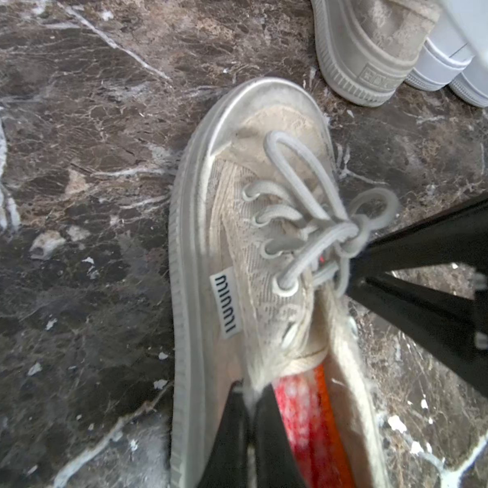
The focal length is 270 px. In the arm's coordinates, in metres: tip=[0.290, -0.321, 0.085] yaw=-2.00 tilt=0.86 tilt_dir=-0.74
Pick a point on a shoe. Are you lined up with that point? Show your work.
Shoe: at (266, 236)
Spot straight below the gripper: (204, 371)
Offset right in the picture ≈ 0.006 m
Offset up in the picture ≈ 0.051 m
Picture right, in the arm's axes = (cos(yaw), sin(yaw)) = (cos(-2.00), sin(-2.00)) = (-0.416, -0.909)
Picture up, in the arm's axes = (-sin(yaw), cos(yaw)) = (0.909, -0.416)
Move = offset right × picture right + offset up × picture up = 0.006 × (-0.416, -0.909) + 0.051 × (0.909, -0.416) = (0.044, -0.027) m
Goal = tip + move = (0.290, -0.321) + (0.044, -0.027) = (0.334, -0.348) m
Length of the move = √(0.044² + (-0.027)²) = 0.052 m
Lined up (within 0.02 m)? 0.052 ≥ 0.02, so no
